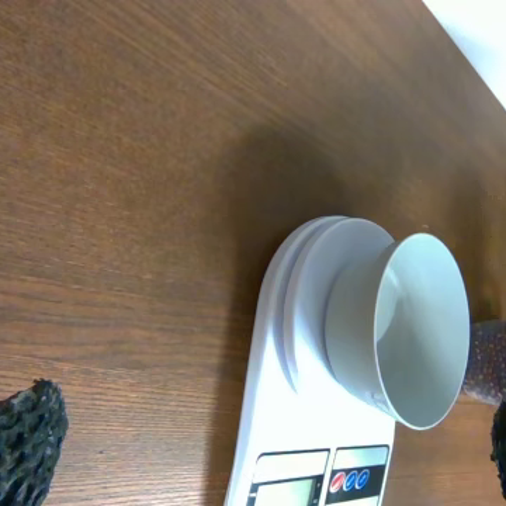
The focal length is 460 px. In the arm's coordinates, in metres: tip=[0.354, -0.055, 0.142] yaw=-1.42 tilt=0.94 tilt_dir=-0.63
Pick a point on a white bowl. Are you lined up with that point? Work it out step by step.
White bowl: pixel (397, 325)
Going straight down, the gripper lands at: (46, 364)
Gap right in the picture ≈ 0.224 m
Gap up in the picture ≈ 0.021 m
Picture right, in the arm's axes = (cos(yaw), sin(yaw)) = (cos(-1.42), sin(-1.42)) = (0.150, -0.989)
Picture up, in the arm's axes = (-sin(yaw), cos(yaw)) = (0.989, 0.150)
Move = gap right × picture right + gap up × picture up = 0.224 × (0.150, -0.989) + 0.021 × (0.989, 0.150) = (0.054, -0.218) m
Target = tip + move = (0.354, -0.055) + (0.054, -0.218) = (0.408, -0.273) m
Length of the move = √(0.054² + (-0.218)²) = 0.225 m
Lined up (within 0.02 m)? 0.225 ≥ 0.02, so no
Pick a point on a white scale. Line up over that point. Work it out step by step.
White scale: pixel (316, 436)
Going straight down, the gripper lands at: (46, 364)
Gap right in the picture ≈ 0.163 m
Gap up in the picture ≈ -0.052 m
Picture right, in the arm's axes = (cos(yaw), sin(yaw)) = (cos(-1.42), sin(-1.42)) = (0.150, -0.989)
Picture up, in the arm's axes = (-sin(yaw), cos(yaw)) = (0.989, 0.150)
Move = gap right × picture right + gap up × picture up = 0.163 × (0.150, -0.989) + (-0.052) × (0.989, 0.150) = (-0.027, -0.169) m
Target = tip + move = (0.354, -0.055) + (-0.027, -0.169) = (0.327, -0.224) m
Length of the move = √((-0.027)² + (-0.169)²) = 0.171 m
Lined up already (within 0.02 m)? 0.171 ≥ 0.02, so no
